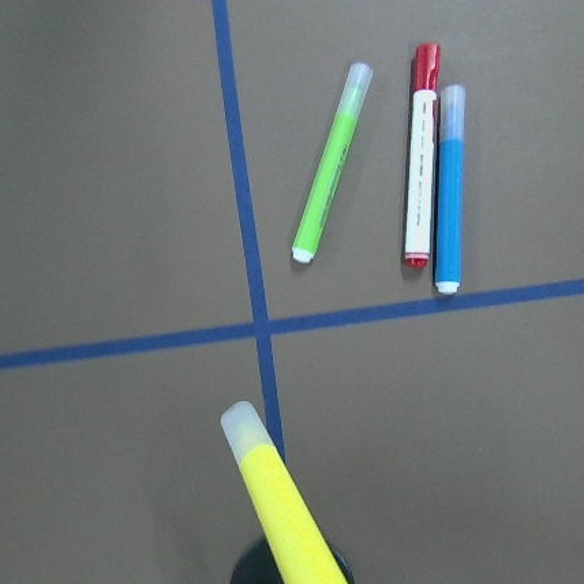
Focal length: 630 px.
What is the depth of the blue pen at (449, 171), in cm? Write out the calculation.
Real size ≈ 13.6 cm
Endpoints: (447, 294), (452, 86)
Size in pixels = √((452 - 447)² + (294 - 86)²) = 208 px
Depth = focal length · real size / size in pixels = 630 · 13.6 / 208 = 41.2 cm
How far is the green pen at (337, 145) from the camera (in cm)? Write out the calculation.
Real size ≈ 13.7 cm
Endpoints: (300, 261), (363, 65)
Size in pixels = √((363 - 300)² + (261 - 65)²) = 206 px
Depth = focal length · real size / size in pixels = 630 · 13.7 / 206 = 41.9 cm
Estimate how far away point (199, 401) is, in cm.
42.0
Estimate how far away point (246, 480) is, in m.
0.231
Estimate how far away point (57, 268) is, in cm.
42.7
